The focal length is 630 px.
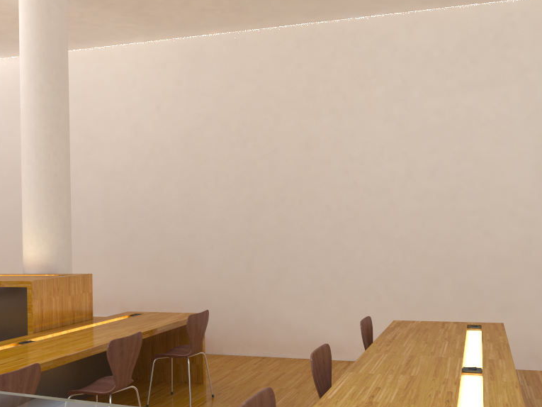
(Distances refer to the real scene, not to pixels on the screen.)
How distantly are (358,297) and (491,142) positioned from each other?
191 cm

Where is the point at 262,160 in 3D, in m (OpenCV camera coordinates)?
(-0.09, -0.45, 6.62)

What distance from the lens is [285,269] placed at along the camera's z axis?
21.3 ft

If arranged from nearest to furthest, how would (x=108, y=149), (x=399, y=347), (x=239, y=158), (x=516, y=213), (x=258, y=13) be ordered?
1. (x=399, y=347)
2. (x=516, y=213)
3. (x=258, y=13)
4. (x=239, y=158)
5. (x=108, y=149)

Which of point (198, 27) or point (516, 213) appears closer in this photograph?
point (516, 213)

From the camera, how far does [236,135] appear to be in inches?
265

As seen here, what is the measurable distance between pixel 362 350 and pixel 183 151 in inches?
112

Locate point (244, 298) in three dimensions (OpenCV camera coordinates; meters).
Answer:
(-0.29, 1.00, 6.63)

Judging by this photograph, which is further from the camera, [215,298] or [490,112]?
[215,298]

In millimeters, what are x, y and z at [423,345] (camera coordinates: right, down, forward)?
(881, 824, 3684)

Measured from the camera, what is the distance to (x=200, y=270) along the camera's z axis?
22.3 ft

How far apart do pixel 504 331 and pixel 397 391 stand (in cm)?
179

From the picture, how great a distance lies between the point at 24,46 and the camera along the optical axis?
18.1 ft

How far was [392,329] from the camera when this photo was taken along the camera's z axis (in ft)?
14.2

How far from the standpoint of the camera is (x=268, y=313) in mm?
6537

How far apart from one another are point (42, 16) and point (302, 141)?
275cm

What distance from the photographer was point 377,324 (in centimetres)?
619

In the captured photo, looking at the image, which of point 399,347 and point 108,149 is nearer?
point 399,347

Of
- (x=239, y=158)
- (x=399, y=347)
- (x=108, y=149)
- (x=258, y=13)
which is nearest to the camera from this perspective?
(x=399, y=347)

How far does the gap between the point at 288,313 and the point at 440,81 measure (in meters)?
2.73

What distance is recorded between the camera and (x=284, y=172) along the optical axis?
21.5 ft

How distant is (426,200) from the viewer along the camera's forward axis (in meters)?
6.10

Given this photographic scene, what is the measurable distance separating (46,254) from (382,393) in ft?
12.2
